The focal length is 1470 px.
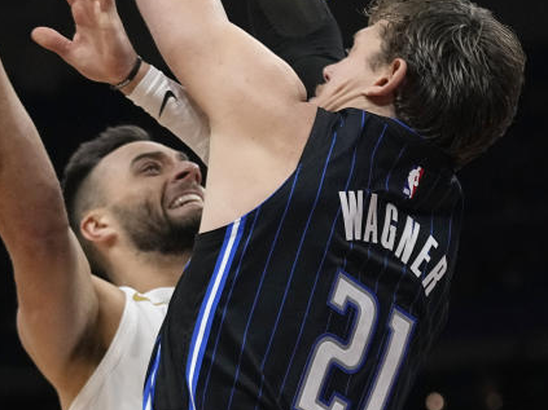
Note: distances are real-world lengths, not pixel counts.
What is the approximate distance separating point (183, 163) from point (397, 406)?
1091mm

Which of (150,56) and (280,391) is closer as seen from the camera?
(280,391)

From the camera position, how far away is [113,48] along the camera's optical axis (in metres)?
2.99

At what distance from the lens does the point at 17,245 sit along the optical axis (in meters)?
2.89

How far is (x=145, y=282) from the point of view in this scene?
11.2 feet

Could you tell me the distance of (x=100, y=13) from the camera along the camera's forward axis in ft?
9.74

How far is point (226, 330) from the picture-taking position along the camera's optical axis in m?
2.33

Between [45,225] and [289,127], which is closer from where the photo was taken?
[289,127]

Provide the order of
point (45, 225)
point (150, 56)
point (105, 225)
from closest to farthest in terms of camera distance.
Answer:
point (45, 225) < point (105, 225) < point (150, 56)

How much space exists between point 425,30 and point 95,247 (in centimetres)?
125

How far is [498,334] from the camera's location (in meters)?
17.5

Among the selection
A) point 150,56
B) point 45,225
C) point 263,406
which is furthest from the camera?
point 150,56

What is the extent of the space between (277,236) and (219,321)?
0.16m

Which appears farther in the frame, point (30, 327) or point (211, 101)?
point (30, 327)

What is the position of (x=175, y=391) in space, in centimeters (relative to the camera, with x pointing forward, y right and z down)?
(234, -16, 30)

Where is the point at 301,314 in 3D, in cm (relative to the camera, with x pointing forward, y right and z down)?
(234, 4, 17)

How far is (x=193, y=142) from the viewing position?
3099mm

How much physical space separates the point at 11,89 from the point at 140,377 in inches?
26.5

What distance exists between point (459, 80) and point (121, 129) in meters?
1.35

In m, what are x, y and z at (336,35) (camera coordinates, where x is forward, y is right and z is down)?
(2.88, 0.12, -0.33)

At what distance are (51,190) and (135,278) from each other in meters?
0.58

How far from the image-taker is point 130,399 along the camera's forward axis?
3100mm

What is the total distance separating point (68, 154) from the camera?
15.9 m
